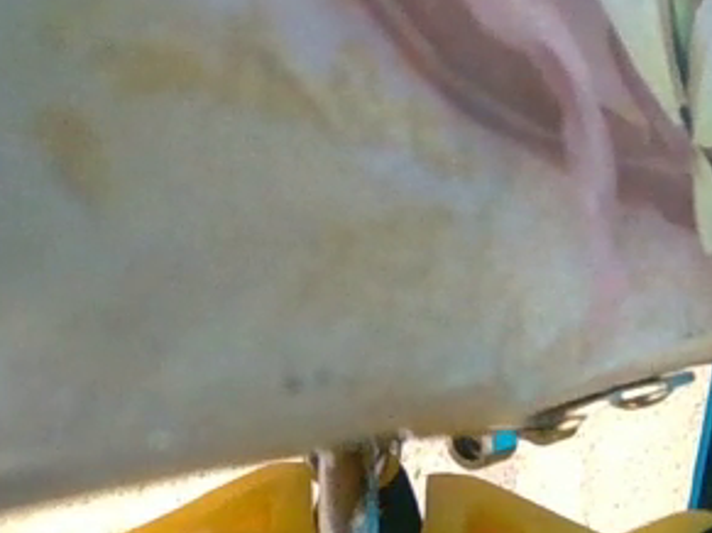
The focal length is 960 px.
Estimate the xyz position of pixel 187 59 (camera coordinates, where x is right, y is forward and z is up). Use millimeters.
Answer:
(-10, 56, 12)

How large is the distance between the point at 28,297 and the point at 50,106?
0.40 inches

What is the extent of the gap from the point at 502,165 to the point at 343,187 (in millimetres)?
18

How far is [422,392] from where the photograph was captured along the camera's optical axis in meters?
0.071

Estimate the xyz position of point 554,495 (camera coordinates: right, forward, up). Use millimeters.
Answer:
(85, 420, -97)

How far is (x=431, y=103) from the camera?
72mm

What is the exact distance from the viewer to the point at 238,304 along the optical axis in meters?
0.059

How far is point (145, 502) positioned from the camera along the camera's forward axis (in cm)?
21.9

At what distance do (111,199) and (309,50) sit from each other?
0.72 inches

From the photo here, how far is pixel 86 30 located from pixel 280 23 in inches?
0.56

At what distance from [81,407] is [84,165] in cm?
1.3

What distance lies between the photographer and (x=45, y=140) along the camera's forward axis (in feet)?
0.165

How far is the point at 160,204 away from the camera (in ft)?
0.181

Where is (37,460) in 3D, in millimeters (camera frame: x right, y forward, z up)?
(-17, 51, -10)

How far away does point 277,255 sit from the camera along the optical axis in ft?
0.201

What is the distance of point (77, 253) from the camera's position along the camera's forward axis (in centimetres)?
5.2

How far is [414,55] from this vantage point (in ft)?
0.231
